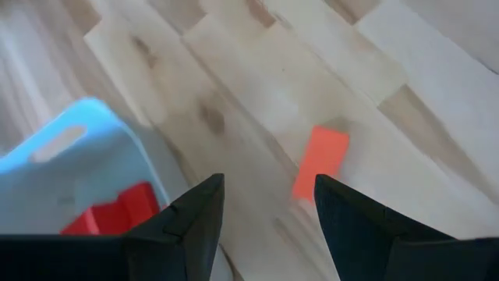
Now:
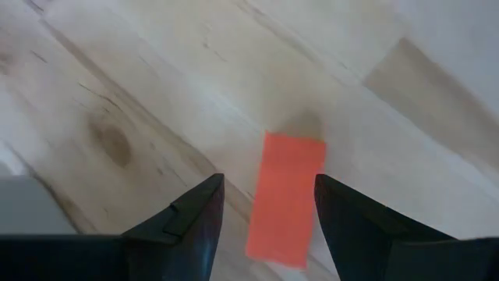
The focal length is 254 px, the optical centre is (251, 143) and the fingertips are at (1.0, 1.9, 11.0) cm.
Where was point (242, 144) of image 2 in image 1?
[296, 130]
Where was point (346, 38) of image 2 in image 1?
[370, 78]
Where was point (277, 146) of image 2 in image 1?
[319, 135]
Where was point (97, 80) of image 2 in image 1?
[210, 80]
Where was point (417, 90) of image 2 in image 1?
[410, 117]
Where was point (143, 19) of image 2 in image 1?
[245, 47]
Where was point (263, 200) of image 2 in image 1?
[306, 169]
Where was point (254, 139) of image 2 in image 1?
[304, 128]
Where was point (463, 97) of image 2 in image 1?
[439, 127]
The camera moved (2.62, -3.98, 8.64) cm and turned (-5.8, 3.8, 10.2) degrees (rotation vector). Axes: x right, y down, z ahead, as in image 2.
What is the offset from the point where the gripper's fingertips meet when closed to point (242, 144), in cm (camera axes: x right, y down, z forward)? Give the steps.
Same point in image 1: (296, 130)
Lens distortion: small
With the camera's turn undone = (296, 130) rotated by (5.8, -3.8, -10.2) degrees = (274, 98)
Shift in y = 98 − 144 = -46 px
Pixels from centre = 98 − 143 = -45 px
Depth = (focal length × move down − pixels from centre × move ahead) ÷ shift = (254 × (-3.98) − (-45) × 8.64) ÷ (-46) = (-1010.92 − (-388.8)) ÷ (-46) = -622.12 ÷ (-46) = 13.5 cm
Right of the camera = (x − centre x) × depth ÷ focal length = (242 − 251) × 13.5 ÷ 254 = -0.5 cm
Down from the camera = (y − centre y) × depth ÷ focal length = (144 − 143) × 13.5 ÷ 254 = 0.1 cm
From the fingertips = (right, down, depth) − fingertips = (-0.5, 0.1, 13.5) − (1.0, 1.9, 11.0) = (-1.5, -1.8, 2.5) cm
Between the fingers? no
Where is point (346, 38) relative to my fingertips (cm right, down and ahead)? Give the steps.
Same point in image 1: (370, 78)
Lens distortion: small
With the camera's turn undone = (370, 78) rotated by (5.8, -3.8, -10.2) degrees = (338, 33)
Shift in x = 338 − 346 = -8 px, too small to triangulate
Estimated depth ≈ 13.0 cm
Right of the camera = (x − centre x) × depth ÷ focal length = (346 − 251) × 13.0 ÷ 254 = 4.9 cm
Down from the camera = (y − centre y) × depth ÷ focal length = (38 − 143) × 13.0 ÷ 254 = -5.4 cm
From the fingertips = (right, down, depth) − fingertips = (4.9, -5.4, 13.0) − (1.0, 1.9, 11.0) = (3.9, -7.3, 2.0) cm
Between the fingers? no
